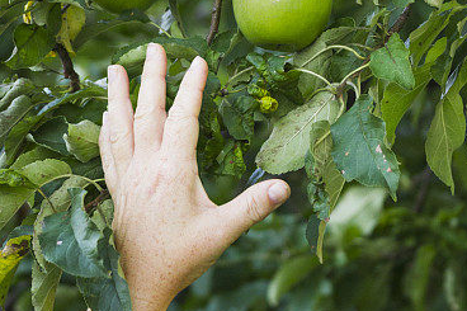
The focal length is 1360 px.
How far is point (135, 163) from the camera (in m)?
0.886
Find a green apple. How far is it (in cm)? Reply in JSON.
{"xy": [282, 1], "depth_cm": 94.8}
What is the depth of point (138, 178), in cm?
88.2
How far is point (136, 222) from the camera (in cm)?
87.1
